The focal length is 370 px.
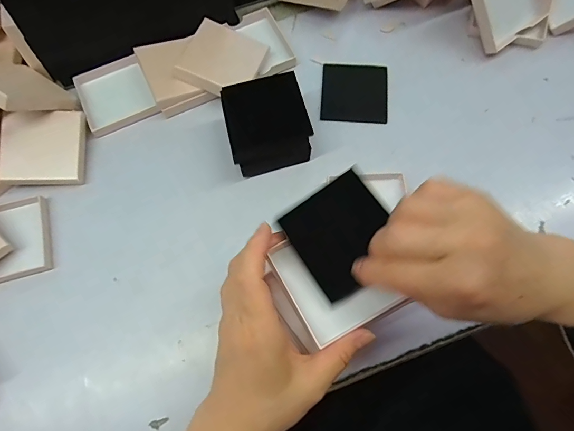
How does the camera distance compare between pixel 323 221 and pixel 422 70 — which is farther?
pixel 422 70

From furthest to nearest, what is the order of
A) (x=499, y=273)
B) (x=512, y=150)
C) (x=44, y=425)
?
(x=512, y=150) → (x=44, y=425) → (x=499, y=273)

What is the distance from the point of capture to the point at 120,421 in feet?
1.016

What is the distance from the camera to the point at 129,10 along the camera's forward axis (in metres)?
0.377

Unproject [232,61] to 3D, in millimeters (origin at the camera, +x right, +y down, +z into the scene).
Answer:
(-60, -167, 401)

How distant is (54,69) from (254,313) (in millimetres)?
359

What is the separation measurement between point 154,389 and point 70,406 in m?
0.073

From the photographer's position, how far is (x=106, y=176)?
37.8 centimetres

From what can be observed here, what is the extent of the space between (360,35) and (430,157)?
0.170 meters

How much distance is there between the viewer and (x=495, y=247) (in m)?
0.196

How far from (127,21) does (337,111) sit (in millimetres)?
239

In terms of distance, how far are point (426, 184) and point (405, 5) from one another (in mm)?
327

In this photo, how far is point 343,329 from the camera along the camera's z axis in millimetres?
253

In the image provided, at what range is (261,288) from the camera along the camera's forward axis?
0.732 feet

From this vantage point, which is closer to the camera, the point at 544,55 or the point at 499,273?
the point at 499,273

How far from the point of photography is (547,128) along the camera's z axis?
0.399 meters

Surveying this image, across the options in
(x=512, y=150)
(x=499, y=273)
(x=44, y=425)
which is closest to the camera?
(x=499, y=273)

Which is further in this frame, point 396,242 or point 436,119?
point 436,119

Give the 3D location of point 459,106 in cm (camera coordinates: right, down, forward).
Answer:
(18.5, -11.7, 40.5)

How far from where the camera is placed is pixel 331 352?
23.6 centimetres

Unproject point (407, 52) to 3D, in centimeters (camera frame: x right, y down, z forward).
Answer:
(13.5, -18.4, 42.3)

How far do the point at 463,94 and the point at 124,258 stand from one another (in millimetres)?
393

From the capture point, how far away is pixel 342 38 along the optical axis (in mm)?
432
